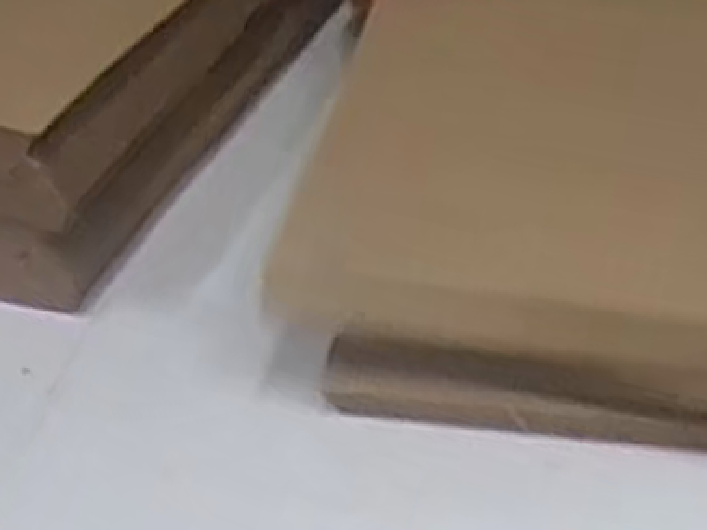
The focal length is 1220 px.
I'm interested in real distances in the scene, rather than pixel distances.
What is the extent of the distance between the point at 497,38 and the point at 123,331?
32.1cm

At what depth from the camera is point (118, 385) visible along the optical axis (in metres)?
0.67

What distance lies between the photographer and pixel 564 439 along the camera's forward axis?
2.076ft

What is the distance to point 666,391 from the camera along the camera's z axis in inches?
24.39

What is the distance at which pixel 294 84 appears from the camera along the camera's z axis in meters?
0.98

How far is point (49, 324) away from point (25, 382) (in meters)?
0.05

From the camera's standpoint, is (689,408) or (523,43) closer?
(689,408)

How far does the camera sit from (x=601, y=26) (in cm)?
84.2

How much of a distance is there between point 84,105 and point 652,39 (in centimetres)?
37.1

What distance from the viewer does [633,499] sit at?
1.961ft

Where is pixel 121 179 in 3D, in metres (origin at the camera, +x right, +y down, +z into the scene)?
(-0.146, -0.054, 0.760)

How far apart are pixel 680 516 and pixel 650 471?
0.093 ft

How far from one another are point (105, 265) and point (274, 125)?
230mm

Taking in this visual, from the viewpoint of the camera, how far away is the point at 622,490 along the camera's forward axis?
60.2 centimetres

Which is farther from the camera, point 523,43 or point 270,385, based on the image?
point 523,43

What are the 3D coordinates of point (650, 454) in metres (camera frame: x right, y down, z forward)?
(0.143, 0.092, 0.618)

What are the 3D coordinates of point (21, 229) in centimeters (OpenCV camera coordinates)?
(-19.5, -2.1, 70.4)

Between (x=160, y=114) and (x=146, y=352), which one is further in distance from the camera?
(x=160, y=114)

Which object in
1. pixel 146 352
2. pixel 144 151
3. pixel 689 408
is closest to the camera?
pixel 689 408

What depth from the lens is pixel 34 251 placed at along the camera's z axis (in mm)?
707

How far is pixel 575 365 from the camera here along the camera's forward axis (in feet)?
2.06

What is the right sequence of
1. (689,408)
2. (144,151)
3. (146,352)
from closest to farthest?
(689,408), (146,352), (144,151)

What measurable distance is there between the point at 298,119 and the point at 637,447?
0.41m
